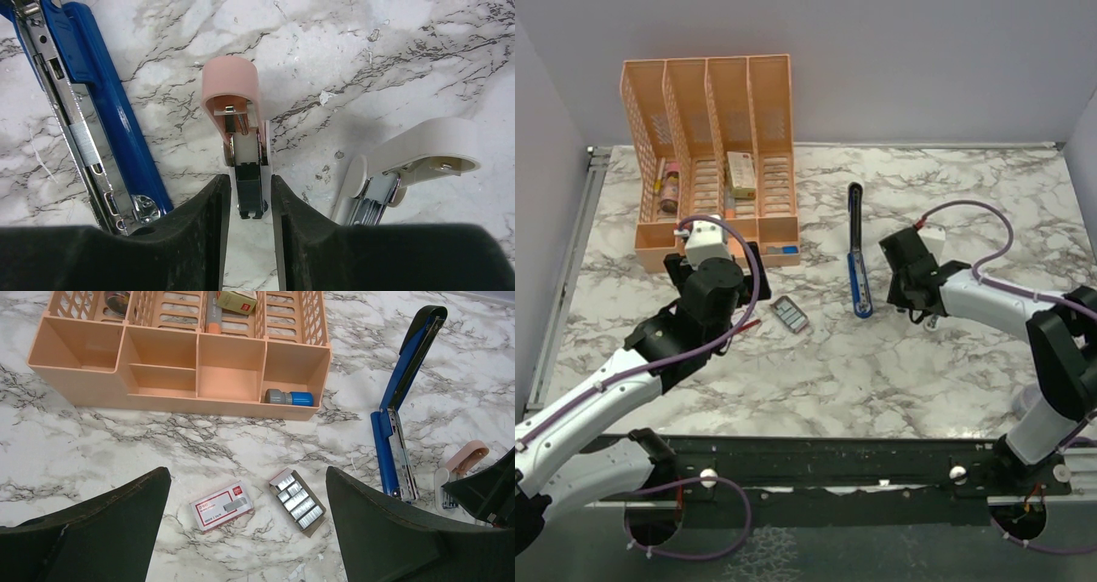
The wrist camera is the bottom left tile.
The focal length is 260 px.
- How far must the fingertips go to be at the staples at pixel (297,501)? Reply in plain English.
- Straight-line range from the fingertips to the staples at pixel (297,501): 207 mm.
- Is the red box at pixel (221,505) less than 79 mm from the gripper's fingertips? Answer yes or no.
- no
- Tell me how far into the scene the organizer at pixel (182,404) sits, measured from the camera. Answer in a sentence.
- In this image, the depth of the organizer at pixel (182,404) is roughly 338 mm.
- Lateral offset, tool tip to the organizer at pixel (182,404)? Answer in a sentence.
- Compared with the fingertips, the organizer at pixel (182,404) sits off to the side by 91 mm to the left.
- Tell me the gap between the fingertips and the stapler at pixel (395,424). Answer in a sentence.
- The stapler at pixel (395,424) is located 311 mm from the end effector's fingertips.
